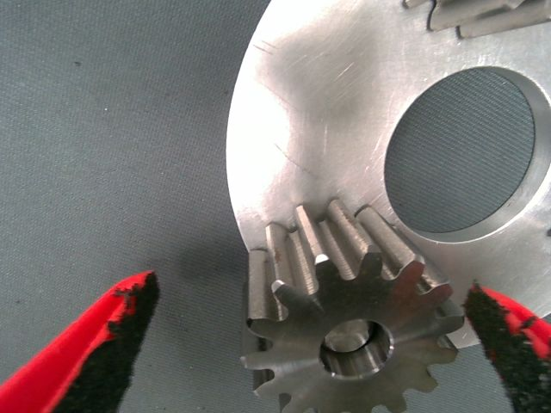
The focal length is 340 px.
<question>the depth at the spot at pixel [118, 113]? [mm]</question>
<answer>Somewhere near 91 millimetres.</answer>
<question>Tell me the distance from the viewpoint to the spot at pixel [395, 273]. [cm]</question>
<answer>The spot at pixel [395, 273] sits about 7.1 centimetres away.</answer>
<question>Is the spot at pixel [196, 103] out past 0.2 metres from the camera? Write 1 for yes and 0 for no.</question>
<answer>0</answer>
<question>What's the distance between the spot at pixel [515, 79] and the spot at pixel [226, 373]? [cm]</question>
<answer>Roughly 13.5 centimetres.</answer>
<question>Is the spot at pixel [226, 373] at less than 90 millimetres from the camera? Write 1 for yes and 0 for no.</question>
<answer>0</answer>
